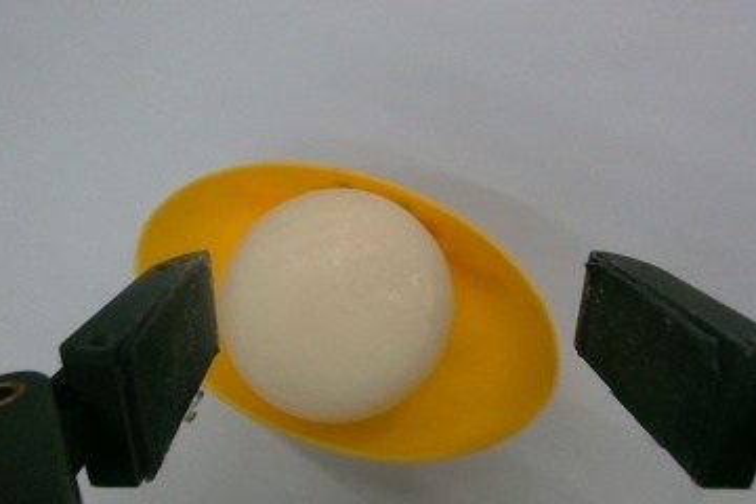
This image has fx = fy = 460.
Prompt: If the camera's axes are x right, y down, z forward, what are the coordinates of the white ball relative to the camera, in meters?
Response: (-0.007, 0.013, 0.121)

